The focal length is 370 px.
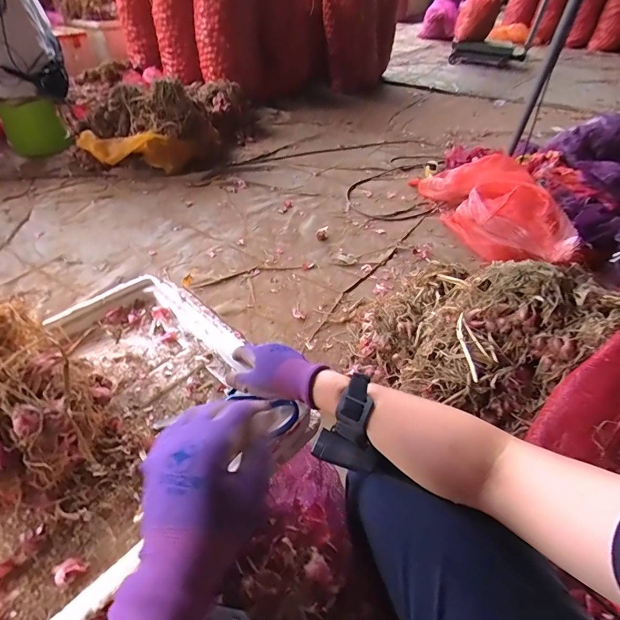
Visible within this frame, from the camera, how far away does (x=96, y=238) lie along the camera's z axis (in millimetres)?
1353

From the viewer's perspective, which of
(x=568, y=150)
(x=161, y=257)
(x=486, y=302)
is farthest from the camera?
(x=568, y=150)

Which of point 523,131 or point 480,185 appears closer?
point 480,185

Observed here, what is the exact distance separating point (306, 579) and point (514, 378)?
0.613 m

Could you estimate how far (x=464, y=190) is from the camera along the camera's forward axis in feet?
5.506

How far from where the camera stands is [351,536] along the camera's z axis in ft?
1.547

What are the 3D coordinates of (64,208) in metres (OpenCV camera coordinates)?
(-0.979, -0.405, 1.474)

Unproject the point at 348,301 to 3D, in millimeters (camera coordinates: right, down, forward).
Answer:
(122, -26, 1182)

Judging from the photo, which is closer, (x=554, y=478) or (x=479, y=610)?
(x=554, y=478)

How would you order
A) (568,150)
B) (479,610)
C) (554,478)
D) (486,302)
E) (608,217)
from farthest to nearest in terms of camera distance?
(568,150) > (608,217) > (486,302) > (479,610) > (554,478)

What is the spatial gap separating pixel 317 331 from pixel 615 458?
2.323 feet

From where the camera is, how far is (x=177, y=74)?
2.387 metres

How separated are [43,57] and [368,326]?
6.027 ft

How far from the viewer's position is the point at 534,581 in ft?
1.097

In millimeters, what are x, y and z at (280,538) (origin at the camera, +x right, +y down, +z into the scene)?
(-41, 316, 512)

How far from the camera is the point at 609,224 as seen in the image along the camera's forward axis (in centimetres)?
142.8

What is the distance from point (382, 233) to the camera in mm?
1484

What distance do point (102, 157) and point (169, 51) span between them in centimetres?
114.5

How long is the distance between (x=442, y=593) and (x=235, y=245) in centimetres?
119.6

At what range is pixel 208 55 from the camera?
215.3cm

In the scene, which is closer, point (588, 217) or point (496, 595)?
point (496, 595)

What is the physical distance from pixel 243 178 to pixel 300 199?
0.322 m

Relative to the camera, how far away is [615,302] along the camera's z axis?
2.513 ft
